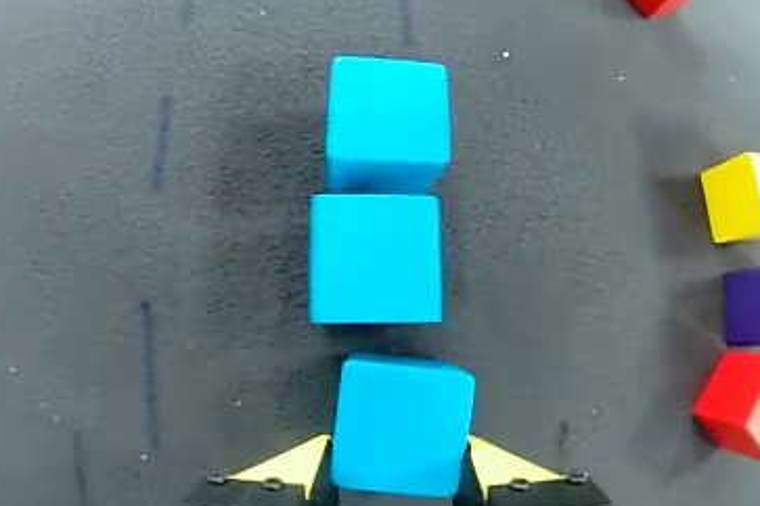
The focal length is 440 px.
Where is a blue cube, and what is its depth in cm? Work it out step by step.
Location: (405, 410)
Edge pixels: (337, 419), (468, 434)
Span in the image = √((468 − 337)² + (434 − 419)²) = 132 px
Physical span ≈ 3.0 cm
Distance from the camera = focal length × physical span ÷ span in the image = 440 × 3.0 ÷ 132 = 10.0 cm
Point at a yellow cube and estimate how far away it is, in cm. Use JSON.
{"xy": [748, 191], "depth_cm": 12.3}
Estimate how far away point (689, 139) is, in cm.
15.0
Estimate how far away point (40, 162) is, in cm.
12.2
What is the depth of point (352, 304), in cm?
10.0
